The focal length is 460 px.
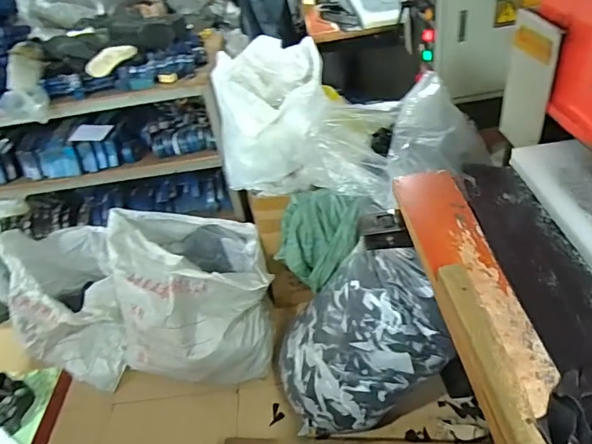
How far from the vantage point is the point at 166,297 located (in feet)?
5.338

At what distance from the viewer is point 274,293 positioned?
2013 millimetres

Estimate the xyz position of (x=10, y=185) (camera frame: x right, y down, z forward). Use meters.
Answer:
(-1.083, -0.136, 1.758)

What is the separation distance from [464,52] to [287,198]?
770 millimetres

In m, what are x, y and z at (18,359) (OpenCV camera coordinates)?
(-1.153, 0.570, 1.930)

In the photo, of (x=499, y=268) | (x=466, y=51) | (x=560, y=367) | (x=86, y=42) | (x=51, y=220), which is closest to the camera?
(x=560, y=367)

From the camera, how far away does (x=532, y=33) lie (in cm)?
92.1

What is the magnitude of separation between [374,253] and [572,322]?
73.4cm

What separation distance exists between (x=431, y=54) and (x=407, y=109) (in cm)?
36.7

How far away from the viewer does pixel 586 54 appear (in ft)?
2.694

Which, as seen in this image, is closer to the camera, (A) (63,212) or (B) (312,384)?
(B) (312,384)

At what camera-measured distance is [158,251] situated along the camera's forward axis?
1781 mm

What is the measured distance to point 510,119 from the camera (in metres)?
1.113

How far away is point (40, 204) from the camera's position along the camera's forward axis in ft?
7.045

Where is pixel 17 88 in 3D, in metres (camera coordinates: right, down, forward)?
(-0.969, -0.466, 1.615)

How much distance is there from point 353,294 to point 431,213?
1.982 feet

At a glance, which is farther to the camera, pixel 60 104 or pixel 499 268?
pixel 60 104

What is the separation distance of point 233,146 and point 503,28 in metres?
0.902

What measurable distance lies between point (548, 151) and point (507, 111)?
24.4 cm

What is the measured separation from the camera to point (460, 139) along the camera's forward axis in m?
1.196

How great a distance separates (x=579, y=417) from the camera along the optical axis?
20.29 inches

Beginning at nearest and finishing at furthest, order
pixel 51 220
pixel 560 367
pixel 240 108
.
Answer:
pixel 560 367 → pixel 240 108 → pixel 51 220

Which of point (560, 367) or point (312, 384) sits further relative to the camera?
point (312, 384)
